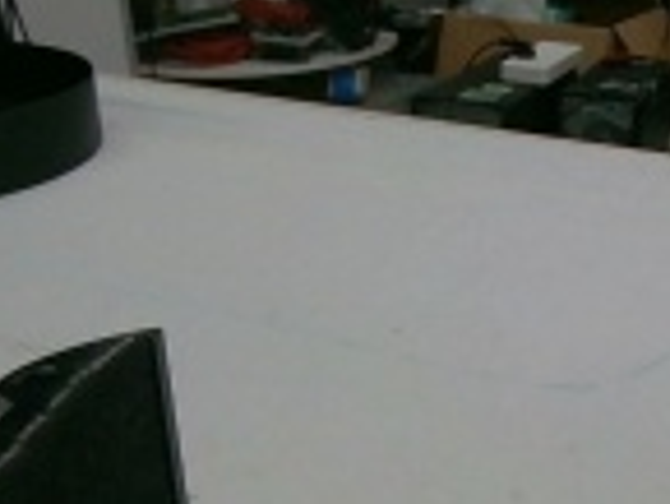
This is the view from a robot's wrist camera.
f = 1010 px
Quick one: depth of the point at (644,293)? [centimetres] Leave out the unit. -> 29.9
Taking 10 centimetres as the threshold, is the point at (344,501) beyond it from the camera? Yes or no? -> yes
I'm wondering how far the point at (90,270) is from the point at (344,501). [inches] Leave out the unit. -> 6.1
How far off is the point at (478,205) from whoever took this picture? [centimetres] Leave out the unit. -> 37.8
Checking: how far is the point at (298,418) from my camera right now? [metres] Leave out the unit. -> 0.249
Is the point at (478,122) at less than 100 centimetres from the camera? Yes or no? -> no
